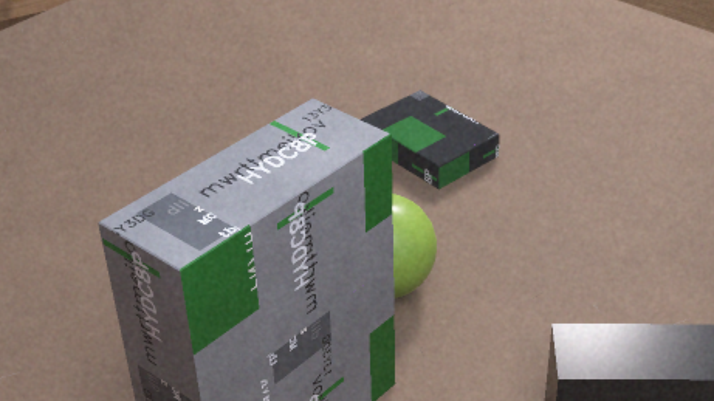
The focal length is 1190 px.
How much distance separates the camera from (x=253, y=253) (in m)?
0.650

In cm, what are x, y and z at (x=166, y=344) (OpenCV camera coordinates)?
(-10.4, 7.9, 66.0)

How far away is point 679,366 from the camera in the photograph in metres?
0.732

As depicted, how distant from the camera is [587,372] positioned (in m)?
0.731

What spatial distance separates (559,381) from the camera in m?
0.728

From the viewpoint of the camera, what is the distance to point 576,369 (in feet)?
2.406

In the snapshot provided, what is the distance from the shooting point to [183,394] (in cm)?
67.6

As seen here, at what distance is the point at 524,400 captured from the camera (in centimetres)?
81.4

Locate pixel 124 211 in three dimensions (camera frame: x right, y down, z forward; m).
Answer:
(-0.123, 0.006, 0.652)

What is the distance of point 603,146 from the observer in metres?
1.066

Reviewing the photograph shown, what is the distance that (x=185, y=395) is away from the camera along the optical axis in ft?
2.217

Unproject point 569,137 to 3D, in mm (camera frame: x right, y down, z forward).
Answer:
(194, -59, 1080)
